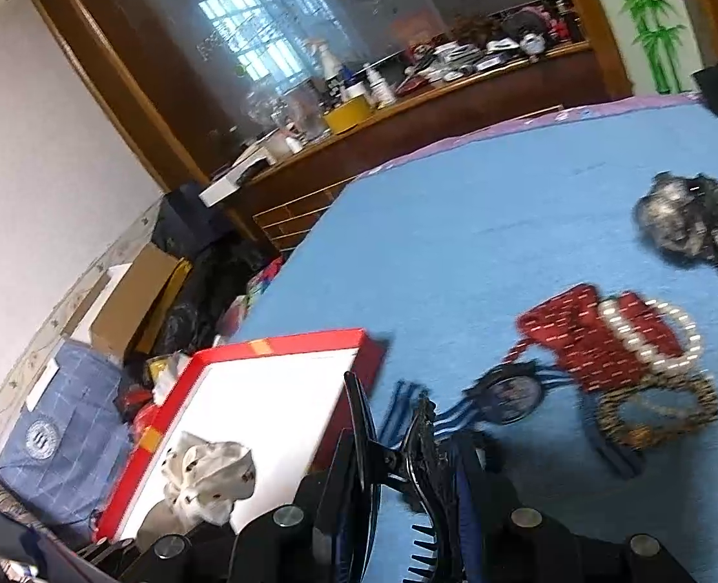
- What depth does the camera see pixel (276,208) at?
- about 117.6 centimetres
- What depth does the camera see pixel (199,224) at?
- about 131.2 centimetres
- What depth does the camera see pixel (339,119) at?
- about 83.2 centimetres
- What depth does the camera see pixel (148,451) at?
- about 37.6 centimetres
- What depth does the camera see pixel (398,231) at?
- about 47.8 centimetres
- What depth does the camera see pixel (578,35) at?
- about 54.2 centimetres
